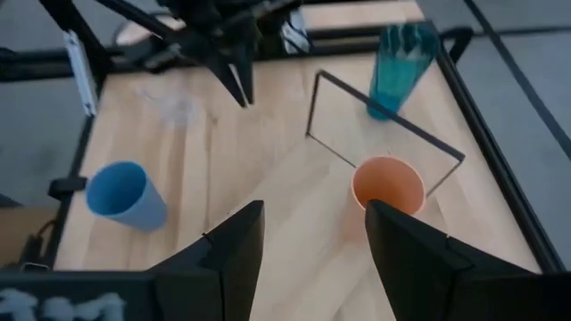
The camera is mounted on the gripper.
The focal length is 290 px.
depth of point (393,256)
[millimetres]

About 83 mm

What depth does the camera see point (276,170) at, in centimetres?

About 45.2 cm

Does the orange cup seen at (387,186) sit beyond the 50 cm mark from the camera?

No

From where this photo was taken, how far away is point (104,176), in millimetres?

About 392 mm

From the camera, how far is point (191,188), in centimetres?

About 48.7 cm

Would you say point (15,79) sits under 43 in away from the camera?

Yes

